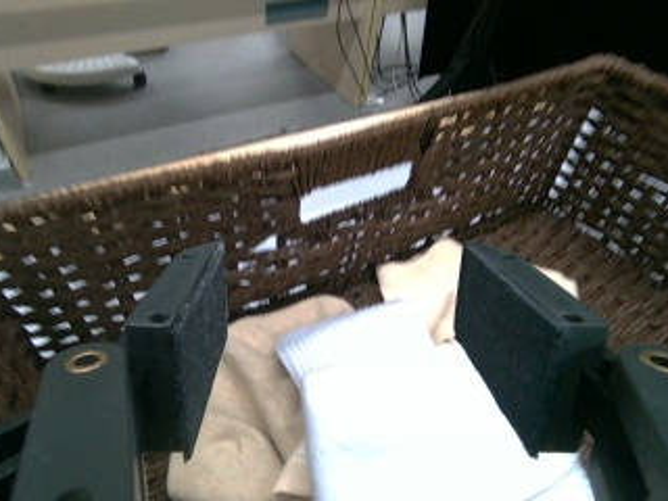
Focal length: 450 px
Operator: Which one is farther, camera-wise: the spot at pixel x=188, y=30 or the spot at pixel x=203, y=435?
Robot: The spot at pixel x=188, y=30, by depth.
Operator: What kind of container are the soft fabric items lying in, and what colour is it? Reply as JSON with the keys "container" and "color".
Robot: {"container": "basket", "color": "brown"}
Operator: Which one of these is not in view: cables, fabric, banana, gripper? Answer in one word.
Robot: Banana
Operator: How far from the camera would you say the spot at pixel x=107, y=61 is?
Robot: About 159.3 cm.
Operator: Estimate depth: the spot at pixel x=72, y=182.
Robot: Maybe 129.4 cm.
Operator: Next: the white sock located at x=416, y=418 or the spot at pixel x=24, y=78, which is closer to the camera?
Robot: the white sock located at x=416, y=418
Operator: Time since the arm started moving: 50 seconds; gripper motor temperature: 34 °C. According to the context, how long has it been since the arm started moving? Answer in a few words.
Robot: 50 seconds
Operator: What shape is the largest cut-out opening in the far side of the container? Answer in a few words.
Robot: A long rectangular slot
